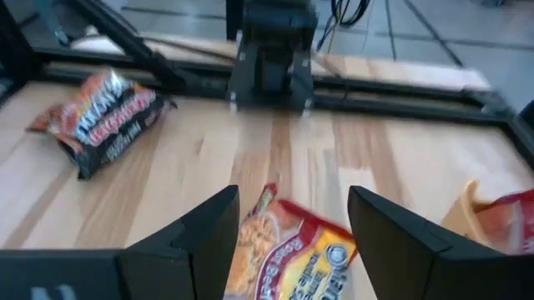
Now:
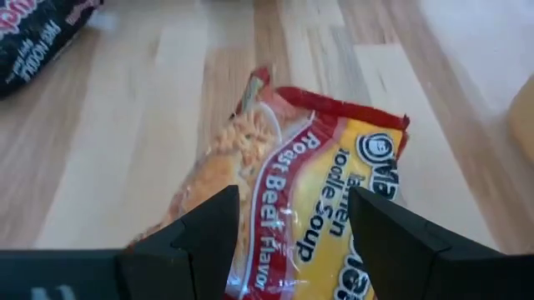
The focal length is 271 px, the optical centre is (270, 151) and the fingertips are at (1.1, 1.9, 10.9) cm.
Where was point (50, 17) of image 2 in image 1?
[137, 119]
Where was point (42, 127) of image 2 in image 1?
[117, 198]
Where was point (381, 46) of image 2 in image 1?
[357, 170]
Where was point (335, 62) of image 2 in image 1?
[323, 179]
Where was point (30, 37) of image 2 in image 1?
[121, 133]
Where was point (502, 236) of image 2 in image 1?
out of view
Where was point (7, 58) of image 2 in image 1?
[106, 148]
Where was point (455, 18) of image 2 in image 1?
[413, 155]
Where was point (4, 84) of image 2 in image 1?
[99, 164]
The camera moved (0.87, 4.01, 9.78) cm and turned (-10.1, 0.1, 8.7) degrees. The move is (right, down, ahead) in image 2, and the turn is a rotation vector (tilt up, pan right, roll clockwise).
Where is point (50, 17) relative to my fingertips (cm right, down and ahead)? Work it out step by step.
Same point in image 1: (137, 119)
Lens distortion: small
Corrected for the turn = (137, 119) rotated by (10.1, -0.1, -8.7) degrees = (125, 91)
Parallax in x = 125 - 50 = 75 px
Pixels from centre = 125 - 270 = -145 px
Depth = (focal length * move right - pixels from centre * move ahead) / parallax = (271 * 0.87 - (-145) * 9.78) / 75 = (235.77 - (-1418.1)) / 75 = 1653.87 / 75 = 22.1 cm
Right of the camera ≈ -18.2 cm
Down from the camera ≈ -11.2 cm
Offset = (right, down, depth) - fingertips = (-18.2, -11.2, 22.1) - (1.1, 1.9, 10.9) = (-19.3, -13.1, 11.2) cm
Between the fingers? no
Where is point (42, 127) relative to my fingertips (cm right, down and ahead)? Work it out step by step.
Same point in image 1: (117, 198)
Lens distortion: small
Corrected for the turn = (117, 198) rotated by (10.1, -0.1, -8.7) degrees = (125, 172)
Parallax in x = 125 - 42 = 83 px
Pixels from centre = 125 - 270 = -145 px
Depth = (focal length * move right - pixels from centre * move ahead) / parallax = (271 * 0.87 - (-145) * 9.78) / 83 = (235.77 - (-1418.1)) / 83 = 1653.87 / 83 = 19.9 cm
Right of the camera ≈ -17.0 cm
Down from the camera ≈ -1.8 cm
Offset = (right, down, depth) - fingertips = (-17.0, -1.8, 19.9) - (1.1, 1.9, 10.9) = (-18.1, -3.7, 9.0) cm
Between the fingers? no
